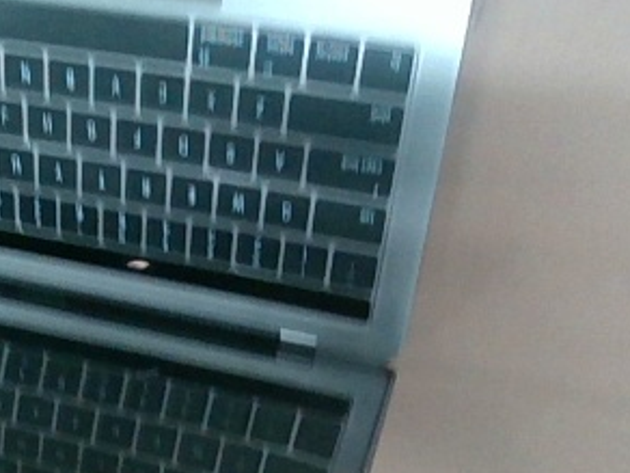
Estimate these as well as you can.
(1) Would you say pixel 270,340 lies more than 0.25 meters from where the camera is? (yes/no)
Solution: yes
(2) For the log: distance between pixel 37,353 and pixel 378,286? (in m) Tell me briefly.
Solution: They're about 0.128 meters apart.
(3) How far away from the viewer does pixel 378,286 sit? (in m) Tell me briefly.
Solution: Somewhere near 0.320 meters.
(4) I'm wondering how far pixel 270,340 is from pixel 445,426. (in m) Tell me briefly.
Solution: It comes to 0.081 meters.
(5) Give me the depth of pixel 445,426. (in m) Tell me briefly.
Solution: The depth is 0.344 meters.
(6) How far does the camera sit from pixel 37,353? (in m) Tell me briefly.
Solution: 0.286 meters or so.
